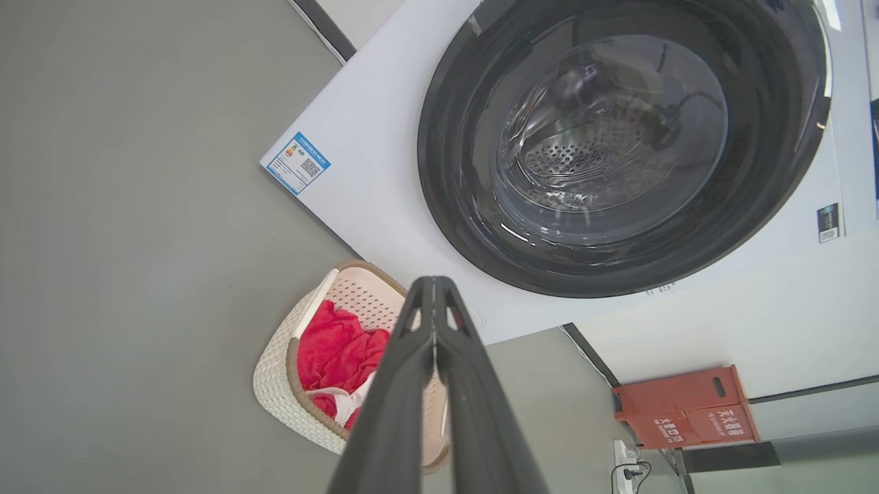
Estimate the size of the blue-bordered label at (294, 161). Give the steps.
True span ≈ 7.7 cm
Endpoints: (282, 149), (313, 180)
Apparent span = √((313 − 282)² + (180 − 149)²) = 44 px
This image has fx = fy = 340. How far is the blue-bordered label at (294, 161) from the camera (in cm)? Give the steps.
Depth = focal length × true span ÷ apparent span = 340 × 7.7 ÷ 44 = 59.5 cm
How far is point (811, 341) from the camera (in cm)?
132.4
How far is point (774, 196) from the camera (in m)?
0.447
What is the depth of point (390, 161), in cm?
57.6
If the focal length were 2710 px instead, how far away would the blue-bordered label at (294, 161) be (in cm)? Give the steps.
Depth = focal length × true span ÷ apparent span = 2710 × 7.7 ÷ 44 = 474.2 cm
